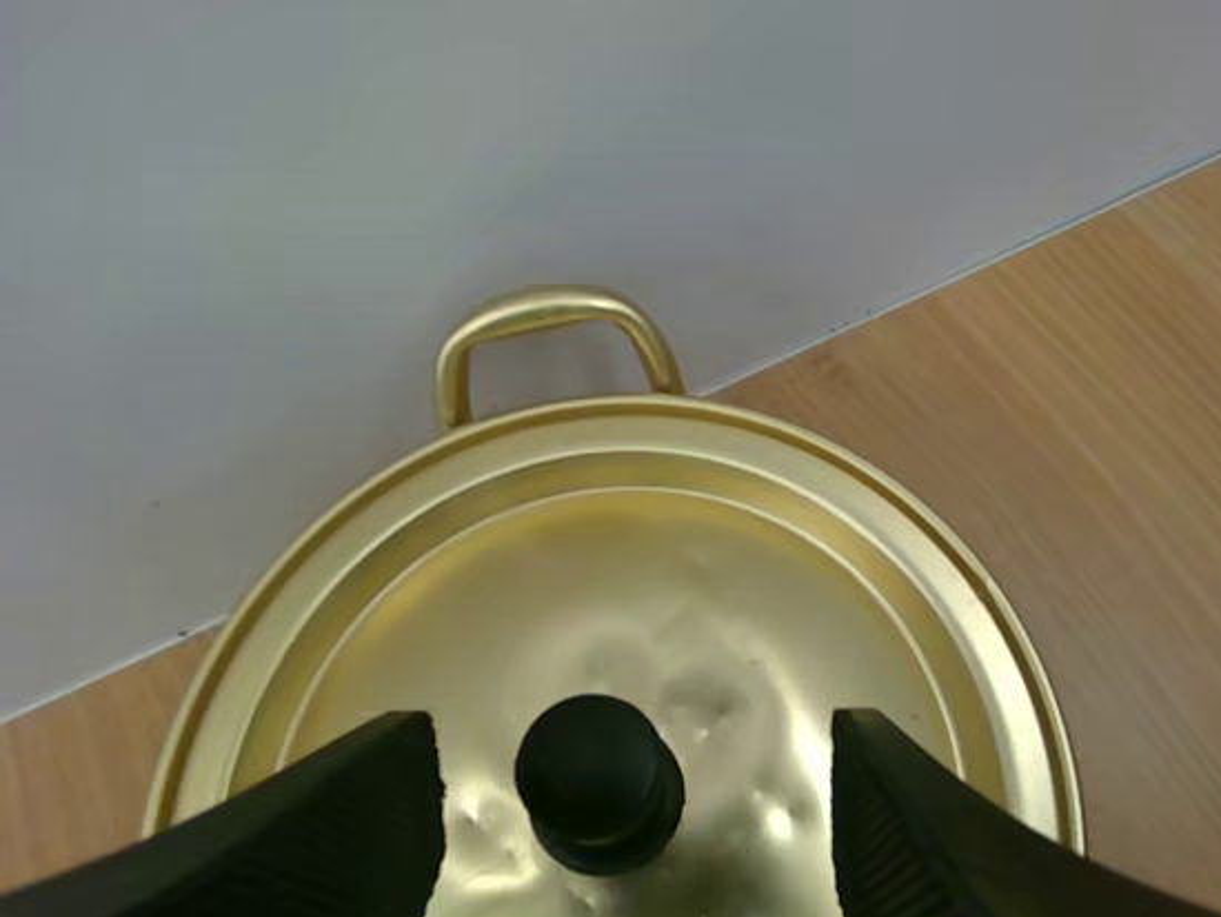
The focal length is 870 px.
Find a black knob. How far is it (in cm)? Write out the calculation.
Location: (598, 780)
Edge pixels: (558, 702), (641, 867)
Size in the image = sqrt((641 - 558)^2 + (867 - 702)^2) = 185 px
Physical size ≈ 3.2 cm
Distance = focal length * physical size / size in the image = 870 * 3.2 / 185 = 15.0 cm
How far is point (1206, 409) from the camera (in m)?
0.28
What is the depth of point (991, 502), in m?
0.27
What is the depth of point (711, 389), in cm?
28.5
